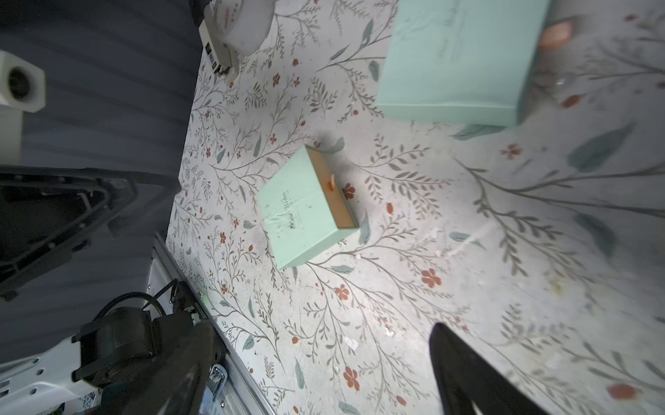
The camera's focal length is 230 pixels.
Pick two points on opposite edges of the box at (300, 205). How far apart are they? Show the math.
Actual span: about 9.2 cm
Opposite edges: (264, 224), (338, 187)
Span in the image = sqrt((338 - 264)^2 + (224 - 187)^2) = 83 px
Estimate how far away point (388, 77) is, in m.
0.180
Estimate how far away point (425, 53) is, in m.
0.163
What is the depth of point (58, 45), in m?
0.414
